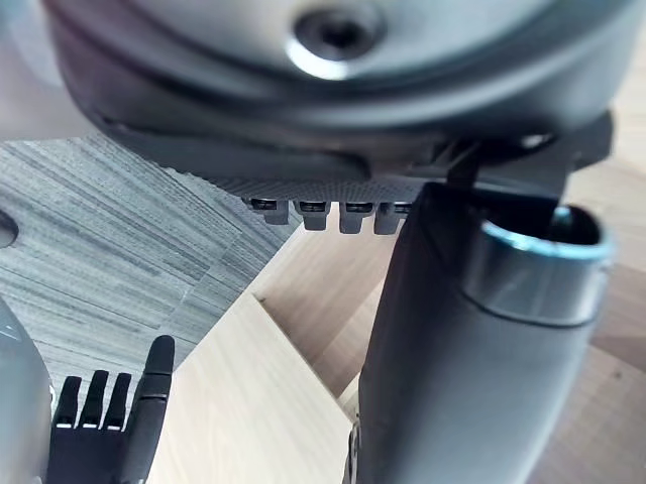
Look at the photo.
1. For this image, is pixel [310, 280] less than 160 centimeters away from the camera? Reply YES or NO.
YES.
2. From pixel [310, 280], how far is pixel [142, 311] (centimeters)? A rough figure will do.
42 centimeters.
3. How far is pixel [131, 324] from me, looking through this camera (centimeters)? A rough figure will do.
72 centimeters.
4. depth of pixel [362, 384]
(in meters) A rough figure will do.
0.07 meters.
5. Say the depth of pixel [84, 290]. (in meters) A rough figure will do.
0.63 meters.
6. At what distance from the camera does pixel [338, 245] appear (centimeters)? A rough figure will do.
86 centimeters.
